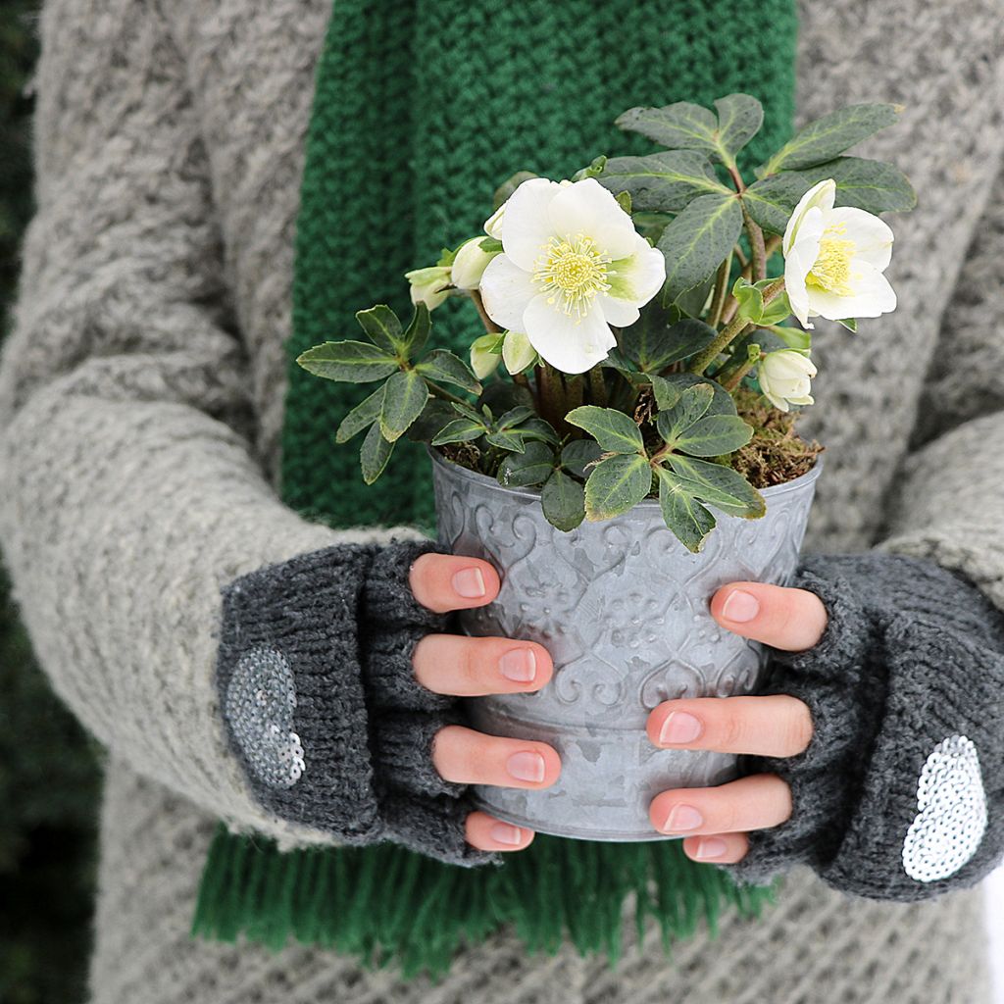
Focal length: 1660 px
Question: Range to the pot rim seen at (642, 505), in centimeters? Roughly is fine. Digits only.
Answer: 49

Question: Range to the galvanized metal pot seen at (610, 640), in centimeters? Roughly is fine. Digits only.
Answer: 52

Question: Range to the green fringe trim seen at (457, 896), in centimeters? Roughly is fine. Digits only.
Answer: 69

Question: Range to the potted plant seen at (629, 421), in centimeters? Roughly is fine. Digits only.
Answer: 47

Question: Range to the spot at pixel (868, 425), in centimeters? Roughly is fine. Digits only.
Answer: 74

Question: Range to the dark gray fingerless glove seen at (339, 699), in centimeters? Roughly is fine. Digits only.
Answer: 56

